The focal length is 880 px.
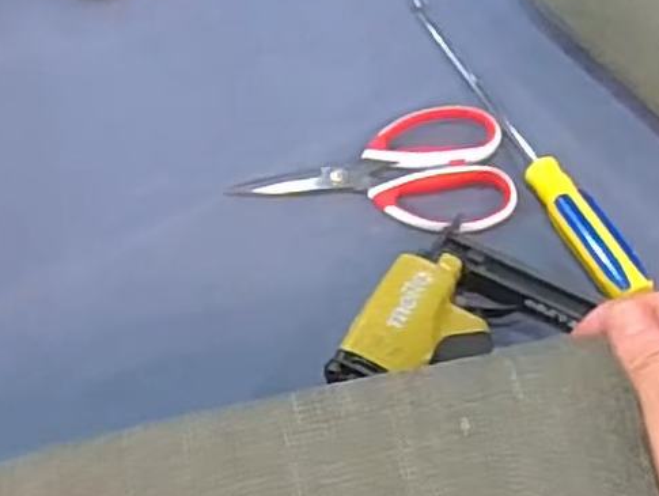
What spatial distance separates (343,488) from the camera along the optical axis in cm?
40.1

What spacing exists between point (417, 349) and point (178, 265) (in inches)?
7.36

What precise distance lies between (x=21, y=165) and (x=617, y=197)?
41.5 cm

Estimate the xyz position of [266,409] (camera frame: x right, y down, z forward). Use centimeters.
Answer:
(-2.9, 7.6, 41.2)

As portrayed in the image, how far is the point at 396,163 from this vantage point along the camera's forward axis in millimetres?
606

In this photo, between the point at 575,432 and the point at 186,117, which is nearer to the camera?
the point at 575,432

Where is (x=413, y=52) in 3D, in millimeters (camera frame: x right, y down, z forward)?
(64, -149, 675)

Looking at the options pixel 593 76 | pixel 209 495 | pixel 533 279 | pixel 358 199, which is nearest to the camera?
pixel 209 495

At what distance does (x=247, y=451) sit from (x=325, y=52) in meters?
0.373

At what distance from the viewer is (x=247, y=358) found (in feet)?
1.833

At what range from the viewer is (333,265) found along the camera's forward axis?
1.901 ft

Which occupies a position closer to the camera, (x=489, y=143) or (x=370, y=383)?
(x=370, y=383)

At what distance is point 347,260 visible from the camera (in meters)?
0.579

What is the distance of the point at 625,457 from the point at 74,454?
0.260 metres

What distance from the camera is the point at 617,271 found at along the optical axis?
1.772 feet

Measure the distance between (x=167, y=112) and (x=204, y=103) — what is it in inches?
1.10

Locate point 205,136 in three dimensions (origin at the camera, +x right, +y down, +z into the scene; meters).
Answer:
(-0.090, -0.081, 0.640)

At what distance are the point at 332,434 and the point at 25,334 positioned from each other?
250 millimetres

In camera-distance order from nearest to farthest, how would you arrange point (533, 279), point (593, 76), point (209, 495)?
point (209, 495)
point (533, 279)
point (593, 76)

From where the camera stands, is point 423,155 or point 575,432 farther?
point 423,155

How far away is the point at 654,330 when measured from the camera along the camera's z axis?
1.415 feet

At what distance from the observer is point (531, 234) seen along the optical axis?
0.579m

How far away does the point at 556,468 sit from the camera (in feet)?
1.369
